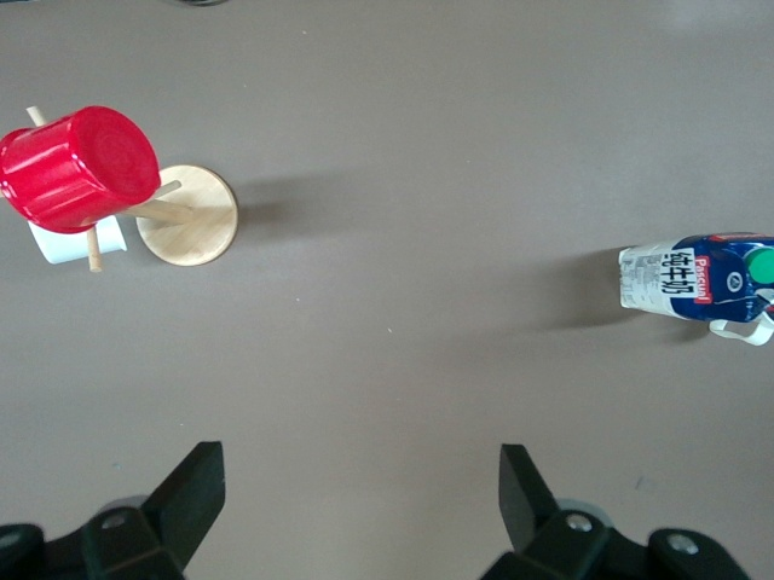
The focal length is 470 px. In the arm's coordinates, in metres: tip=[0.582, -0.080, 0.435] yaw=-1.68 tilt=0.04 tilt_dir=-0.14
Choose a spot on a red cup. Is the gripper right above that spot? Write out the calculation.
Red cup: pixel (80, 168)
Where the gripper would land: (383, 326)
Error right in the image ≈ -0.183 m
Error up in the image ≈ 0.138 m
Image right, in the arm's axes = (cos(yaw), sin(yaw)) = (cos(-1.68), sin(-1.68)) = (-0.109, -0.994)
Image up, in the arm's axes = (-sin(yaw), cos(yaw)) = (0.994, -0.109)
Move = error right × image right + error up × image up = -0.183 × (-0.109, -0.994) + 0.138 × (0.994, -0.109) = (0.157, 0.167) m
Target = tip + move = (0.582, -0.080) + (0.157, 0.167) = (0.739, 0.087) m
Distance to move = √(0.157² + 0.167²) = 0.229 m
Lined up (within 0.02 m)? 0.229 ≥ 0.02, so no
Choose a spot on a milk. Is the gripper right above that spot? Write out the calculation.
Milk: pixel (695, 280)
Where the gripper would land: (383, 326)
Error right in the image ≈ 0.315 m
Error up in the image ≈ 0.057 m
Image right, in the arm's axes = (cos(yaw), sin(yaw)) = (cos(-1.68), sin(-1.68)) = (-0.109, -0.994)
Image up, in the arm's axes = (-sin(yaw), cos(yaw)) = (0.994, -0.109)
Move = error right × image right + error up × image up = 0.315 × (-0.109, -0.994) + 0.057 × (0.994, -0.109) = (0.022, -0.319) m
Target = tip + move = (0.582, -0.080) + (0.022, -0.319) = (0.604, -0.399) m
Distance to move = √(0.022² + (-0.319)²) = 0.320 m
Lined up (within 0.02 m)? 0.320 ≥ 0.02, so no
